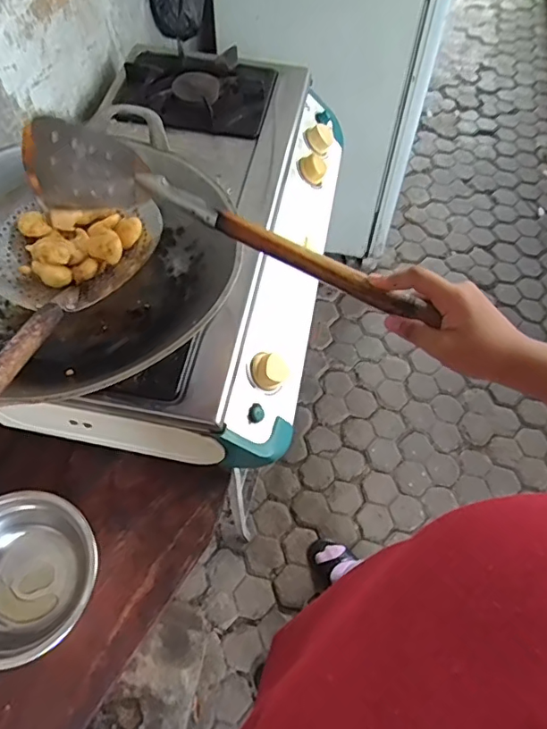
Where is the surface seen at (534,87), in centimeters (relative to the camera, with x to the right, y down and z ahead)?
(121.0, -128.4, 240.6)

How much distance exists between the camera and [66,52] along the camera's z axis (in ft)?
2.73

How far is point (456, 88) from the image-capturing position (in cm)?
241.4

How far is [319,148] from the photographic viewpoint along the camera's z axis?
92.8cm

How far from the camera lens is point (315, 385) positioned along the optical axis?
5.294 ft

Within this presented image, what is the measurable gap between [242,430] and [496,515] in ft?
1.36

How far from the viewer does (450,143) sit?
7.226ft

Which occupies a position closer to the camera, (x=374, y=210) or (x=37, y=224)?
(x=37, y=224)

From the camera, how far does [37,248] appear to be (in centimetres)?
48.9

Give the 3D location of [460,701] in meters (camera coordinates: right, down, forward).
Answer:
(0.073, 0.132, 0.203)

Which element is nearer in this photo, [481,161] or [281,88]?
[281,88]

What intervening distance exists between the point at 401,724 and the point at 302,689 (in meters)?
0.06

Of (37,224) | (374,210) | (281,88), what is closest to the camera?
(37,224)

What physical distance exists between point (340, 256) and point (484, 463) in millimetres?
804

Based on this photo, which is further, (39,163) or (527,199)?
(527,199)

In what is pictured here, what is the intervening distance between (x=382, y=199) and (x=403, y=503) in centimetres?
89.6

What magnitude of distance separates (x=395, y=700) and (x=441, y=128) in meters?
2.51

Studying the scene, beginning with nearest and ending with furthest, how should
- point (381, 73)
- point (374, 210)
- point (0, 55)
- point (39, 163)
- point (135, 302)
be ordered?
point (39, 163)
point (135, 302)
point (0, 55)
point (381, 73)
point (374, 210)

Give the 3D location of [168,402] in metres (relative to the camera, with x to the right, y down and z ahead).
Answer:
(-0.124, 0.045, 0.614)

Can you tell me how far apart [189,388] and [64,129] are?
0.31 m

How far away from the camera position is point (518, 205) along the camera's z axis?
2030mm

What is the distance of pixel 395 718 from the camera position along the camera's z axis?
0.21m

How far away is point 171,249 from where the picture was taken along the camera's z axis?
2.133ft
